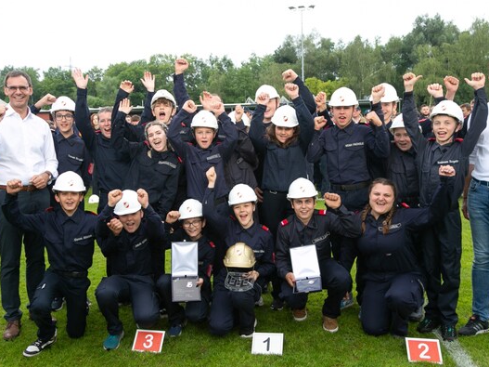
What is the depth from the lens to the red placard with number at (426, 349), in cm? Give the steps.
Edge pixels: (406, 349), (441, 351)
Physical size across the line of sight ≈ 32.0 cm
Size in the image = sqrt((441 - 406)^2 + (351 - 349)^2) = 35 px
Focal length ≈ 470 px
Depth = focal length * physical size / size in the image = 470 * 32.0 / 35 = 429.7 cm
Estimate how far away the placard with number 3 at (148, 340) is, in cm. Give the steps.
Edge pixels: (133, 341), (163, 341)
Physical size across the line of sight ≈ 30.2 cm
Size in the image = 163 - 133 = 30 px
Depth = focal length * physical size / size in the image = 470 * 30.2 / 30 = 473.1 cm
